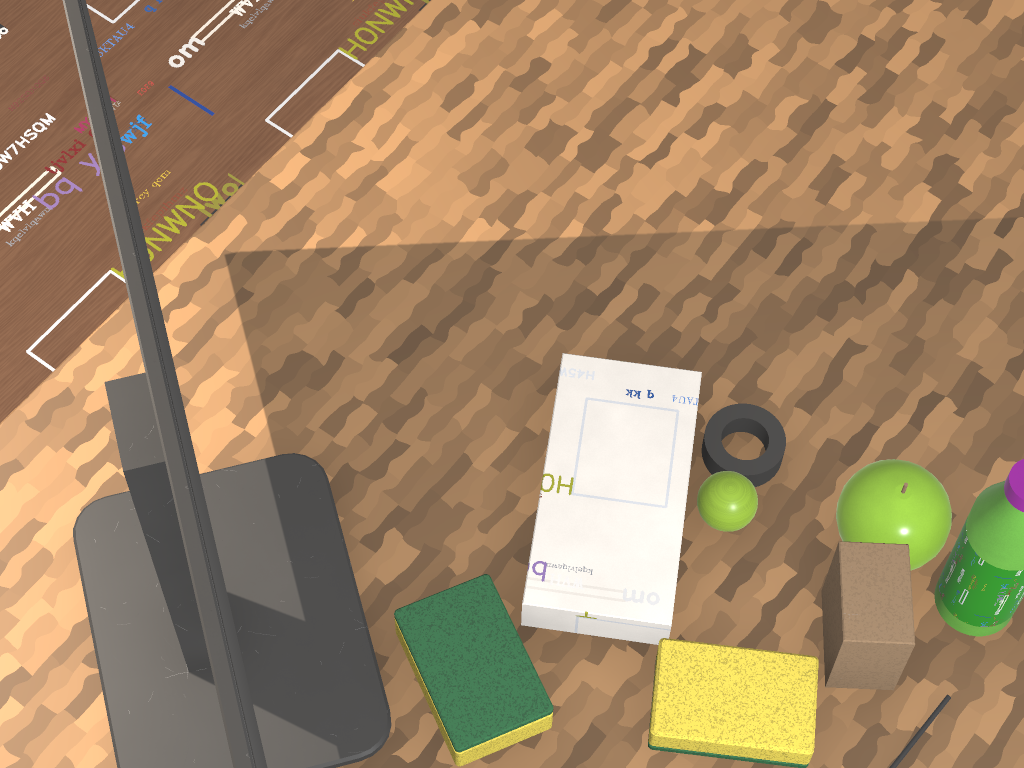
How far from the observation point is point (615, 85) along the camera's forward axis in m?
1.52

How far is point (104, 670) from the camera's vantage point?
1.27m

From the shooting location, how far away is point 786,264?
1.44 metres

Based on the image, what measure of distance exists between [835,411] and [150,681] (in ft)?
1.61

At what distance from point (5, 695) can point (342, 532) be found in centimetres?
23.5

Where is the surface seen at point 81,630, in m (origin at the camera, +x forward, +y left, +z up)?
(1.291, 0.275, -0.158)

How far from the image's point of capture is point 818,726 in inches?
49.81

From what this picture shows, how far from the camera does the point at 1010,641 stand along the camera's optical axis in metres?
1.30

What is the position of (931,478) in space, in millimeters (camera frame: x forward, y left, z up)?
(1287, -267, -60)

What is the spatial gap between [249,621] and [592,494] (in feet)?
0.77

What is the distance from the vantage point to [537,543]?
128.8cm

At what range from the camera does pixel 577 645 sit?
1291 millimetres

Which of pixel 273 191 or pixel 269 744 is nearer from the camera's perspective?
pixel 269 744

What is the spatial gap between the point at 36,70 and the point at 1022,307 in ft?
4.38

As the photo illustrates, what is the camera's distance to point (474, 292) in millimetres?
1425

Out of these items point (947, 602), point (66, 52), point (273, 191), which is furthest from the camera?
point (66, 52)
